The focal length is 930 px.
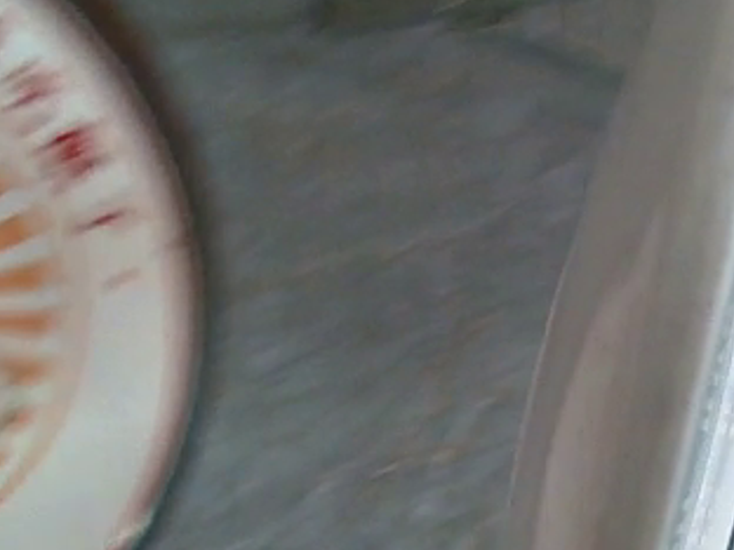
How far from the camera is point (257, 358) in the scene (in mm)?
331

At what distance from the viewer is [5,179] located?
226 mm

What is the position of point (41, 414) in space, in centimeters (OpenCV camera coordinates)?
(-7.7, 3.4, 23.1)

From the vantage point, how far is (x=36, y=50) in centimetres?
22.5

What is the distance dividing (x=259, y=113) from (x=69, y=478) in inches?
5.80

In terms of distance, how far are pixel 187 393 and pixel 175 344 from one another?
0.046 feet

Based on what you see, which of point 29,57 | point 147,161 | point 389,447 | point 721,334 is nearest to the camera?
point 721,334

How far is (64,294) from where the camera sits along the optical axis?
237mm

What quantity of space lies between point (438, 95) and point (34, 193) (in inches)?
8.68

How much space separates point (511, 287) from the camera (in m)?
0.465

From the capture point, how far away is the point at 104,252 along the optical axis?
24.3 cm

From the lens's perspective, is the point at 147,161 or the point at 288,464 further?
the point at 288,464

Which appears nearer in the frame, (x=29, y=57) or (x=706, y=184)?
(x=706, y=184)

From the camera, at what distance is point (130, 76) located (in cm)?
24.5

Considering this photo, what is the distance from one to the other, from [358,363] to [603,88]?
0.261m

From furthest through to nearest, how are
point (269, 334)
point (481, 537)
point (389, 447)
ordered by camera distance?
1. point (481, 537)
2. point (389, 447)
3. point (269, 334)

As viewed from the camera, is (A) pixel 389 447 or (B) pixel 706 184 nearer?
(B) pixel 706 184

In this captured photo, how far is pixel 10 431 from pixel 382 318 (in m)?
0.182

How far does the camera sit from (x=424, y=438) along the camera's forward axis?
0.407 m

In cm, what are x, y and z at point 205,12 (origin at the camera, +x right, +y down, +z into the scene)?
(-4.9, -8.2, 31.4)

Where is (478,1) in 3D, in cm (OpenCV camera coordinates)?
(3.8, -9.0, 31.5)

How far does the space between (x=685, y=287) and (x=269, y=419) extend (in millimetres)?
288

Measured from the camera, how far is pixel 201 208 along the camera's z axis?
265 mm
